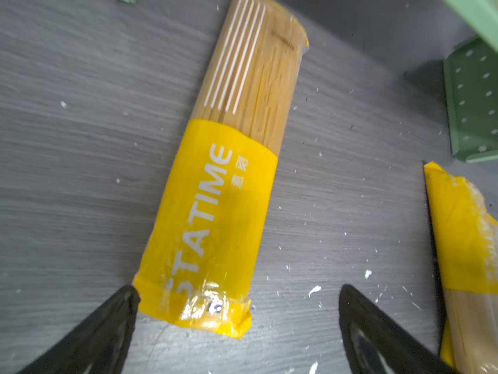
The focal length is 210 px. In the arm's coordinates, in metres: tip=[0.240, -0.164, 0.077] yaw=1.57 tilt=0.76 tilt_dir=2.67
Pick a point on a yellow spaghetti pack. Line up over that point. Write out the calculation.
Yellow spaghetti pack: pixel (220, 194)
Spot straight below the gripper: (207, 278)
Offset right in the image: about 0.007 m
Offset up in the image: about 0.050 m
Image right, in the arm's axes = (cos(yaw), sin(yaw)) = (cos(1.57), sin(1.57)) = (0.001, 1.000)
Image up, in the arm's axes = (-sin(yaw), cos(yaw)) = (-1.000, 0.001)
Move = offset right * image right + offset up * image up = 0.007 * (0.001, 1.000) + 0.050 * (-1.000, 0.001) = (-0.050, 0.007) m
Target = tip + move = (0.240, -0.164) + (-0.050, 0.007) = (0.190, -0.157) m
Length of the move = sqrt((-0.050)^2 + 0.007^2) = 0.050 m
Lined up before moving (within 0.02 m)? 0.050 >= 0.02, so no
